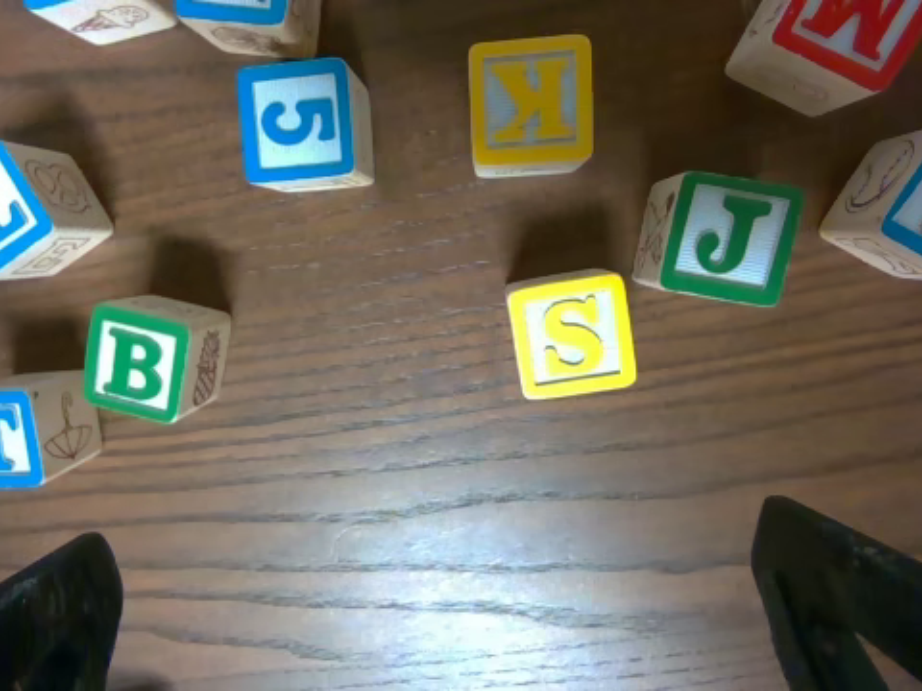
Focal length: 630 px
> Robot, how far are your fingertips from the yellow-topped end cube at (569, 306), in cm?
From the fingertips, the distance to the yellow-topped end cube at (569, 306) comes to 8.9 cm.
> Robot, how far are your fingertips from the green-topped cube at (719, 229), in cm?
From the fingertips, the distance to the green-topped cube at (719, 229) comes to 11.4 cm.
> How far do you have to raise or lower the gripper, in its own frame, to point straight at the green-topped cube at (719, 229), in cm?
The up/down offset of the green-topped cube at (719, 229) from the tool axis, in the gripper frame, is 3.3 cm up.
